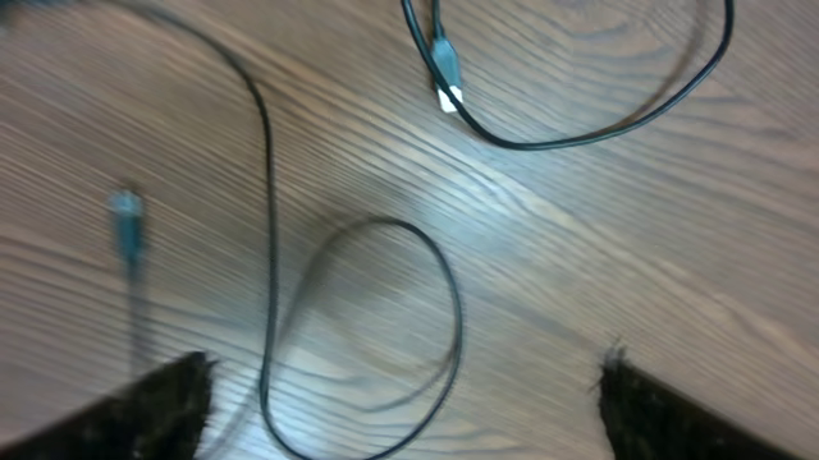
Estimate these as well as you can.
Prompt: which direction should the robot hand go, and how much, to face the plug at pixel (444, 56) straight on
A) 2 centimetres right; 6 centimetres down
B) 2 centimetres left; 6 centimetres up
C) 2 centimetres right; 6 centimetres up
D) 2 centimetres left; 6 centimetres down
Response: C) 2 centimetres right; 6 centimetres up

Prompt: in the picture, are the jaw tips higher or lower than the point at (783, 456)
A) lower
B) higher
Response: B) higher

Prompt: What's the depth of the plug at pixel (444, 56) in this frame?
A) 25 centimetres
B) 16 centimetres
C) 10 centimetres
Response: A) 25 centimetres

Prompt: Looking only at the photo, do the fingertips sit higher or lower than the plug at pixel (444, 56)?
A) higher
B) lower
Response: B) lower

